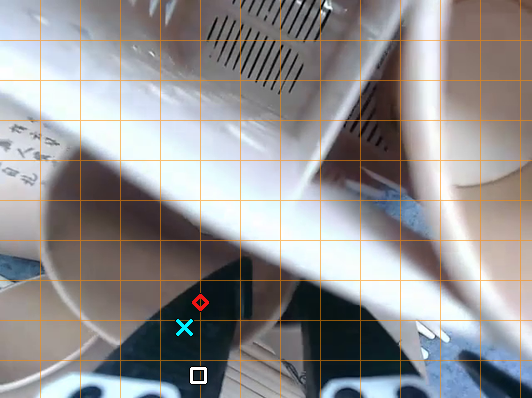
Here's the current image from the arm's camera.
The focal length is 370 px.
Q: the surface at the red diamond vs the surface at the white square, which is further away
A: surface at the red diamond
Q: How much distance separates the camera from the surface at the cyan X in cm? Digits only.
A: 9.4
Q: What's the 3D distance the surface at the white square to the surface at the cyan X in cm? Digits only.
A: 1.6
